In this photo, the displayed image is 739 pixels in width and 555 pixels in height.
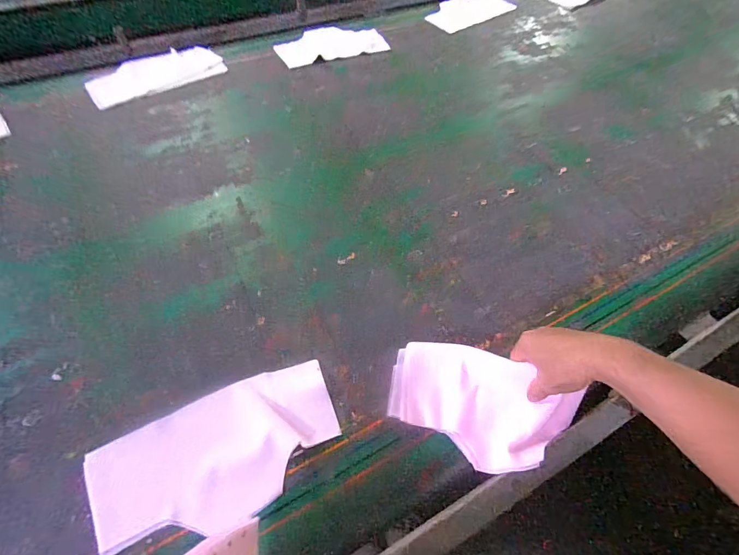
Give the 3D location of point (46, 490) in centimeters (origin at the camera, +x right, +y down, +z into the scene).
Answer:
(-43.5, 28.7, 49.7)

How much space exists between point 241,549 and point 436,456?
266mm

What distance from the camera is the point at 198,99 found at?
93.4 cm

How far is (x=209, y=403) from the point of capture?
520 millimetres

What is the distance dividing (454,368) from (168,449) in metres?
0.40

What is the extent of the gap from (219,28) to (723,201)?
141.7 cm

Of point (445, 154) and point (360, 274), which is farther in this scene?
point (445, 154)

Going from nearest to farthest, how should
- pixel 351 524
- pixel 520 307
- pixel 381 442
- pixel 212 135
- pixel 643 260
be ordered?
pixel 351 524
pixel 381 442
pixel 520 307
pixel 643 260
pixel 212 135

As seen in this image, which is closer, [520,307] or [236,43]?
[520,307]

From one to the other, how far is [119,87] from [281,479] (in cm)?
104.2

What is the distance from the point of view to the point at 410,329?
1.982ft

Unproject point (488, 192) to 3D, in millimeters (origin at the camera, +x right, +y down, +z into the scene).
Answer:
(258, -183, 798)

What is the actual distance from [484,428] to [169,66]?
1.18 metres

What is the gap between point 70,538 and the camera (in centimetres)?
47.7

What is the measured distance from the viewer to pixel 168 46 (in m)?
1.07

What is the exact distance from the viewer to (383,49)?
43.00 inches

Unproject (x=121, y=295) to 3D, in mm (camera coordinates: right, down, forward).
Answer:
(-406, 29, 605)

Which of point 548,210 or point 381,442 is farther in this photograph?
point 548,210

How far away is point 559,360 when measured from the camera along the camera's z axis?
43.5 centimetres

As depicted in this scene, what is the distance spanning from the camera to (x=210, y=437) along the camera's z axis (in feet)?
1.62

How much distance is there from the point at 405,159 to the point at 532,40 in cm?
73.7

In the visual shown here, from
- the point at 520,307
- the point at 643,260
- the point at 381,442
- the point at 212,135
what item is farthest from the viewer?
the point at 212,135

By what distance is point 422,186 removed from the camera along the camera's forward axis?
0.80 meters
